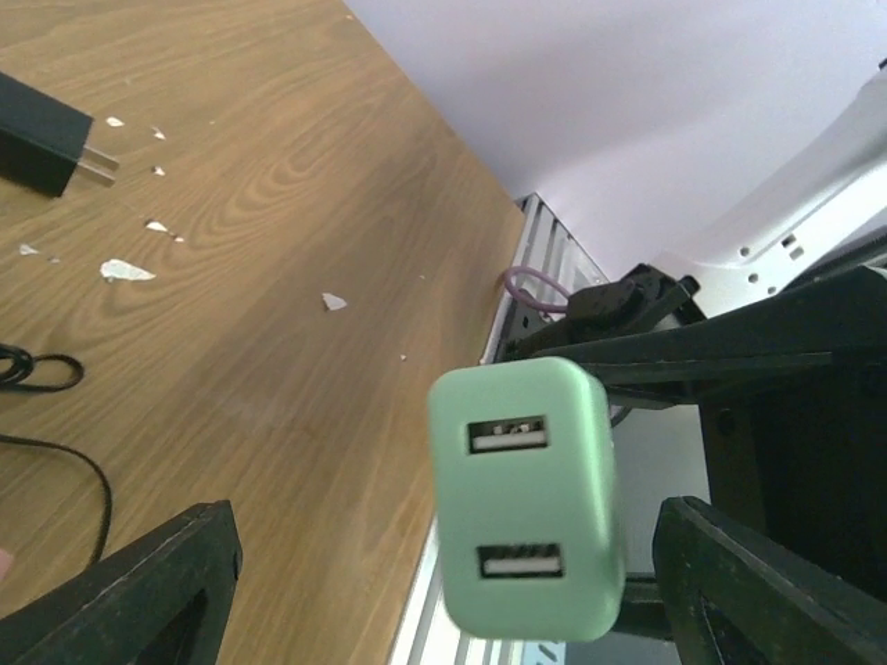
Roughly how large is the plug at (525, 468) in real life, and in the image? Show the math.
Actual size: about 4.0 cm
Endpoints: (517, 362), (538, 639)
Apparent size = sqrt((538 - 517)^2 + (639 - 362)^2) = 278 px
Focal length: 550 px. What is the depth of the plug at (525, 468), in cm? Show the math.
Distance from the camera = focal length * actual size / apparent size = 550 * 4.0 / 278 = 7.9 cm
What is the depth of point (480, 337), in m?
0.447
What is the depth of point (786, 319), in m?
0.116
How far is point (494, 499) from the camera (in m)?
0.080
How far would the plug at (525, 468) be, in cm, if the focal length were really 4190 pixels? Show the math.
Distance from the camera = focal length * actual size / apparent size = 4190 * 4.0 / 278 = 60.3 cm
